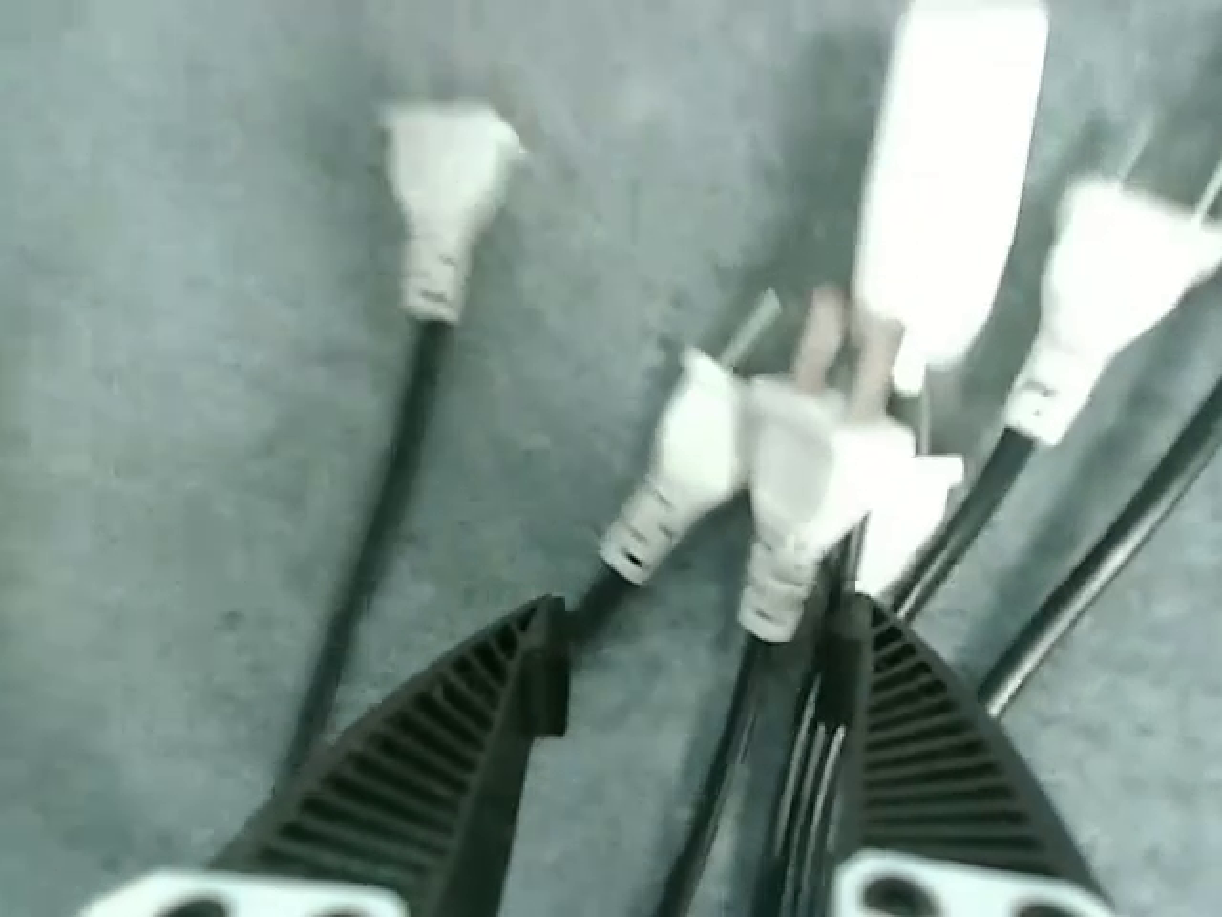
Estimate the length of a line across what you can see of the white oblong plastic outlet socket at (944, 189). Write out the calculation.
True size ~ 2.2 cm
Endpoints: (868, 175), (1018, 203)
Size in the image = sqrt((1018 - 868)**2 + (203 - 175)**2) = 153 px
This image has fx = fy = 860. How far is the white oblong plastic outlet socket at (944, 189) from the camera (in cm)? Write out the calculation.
Distance from the camera = focal length * true size / size in the image = 860 * 2.2 / 153 = 12.4 cm
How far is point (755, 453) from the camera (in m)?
0.140
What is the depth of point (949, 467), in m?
0.136
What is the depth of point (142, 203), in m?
0.193
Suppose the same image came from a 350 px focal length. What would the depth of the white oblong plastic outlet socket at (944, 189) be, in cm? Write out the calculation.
Distance from the camera = focal length * true size / size in the image = 350 * 2.2 / 153 = 5.0 cm
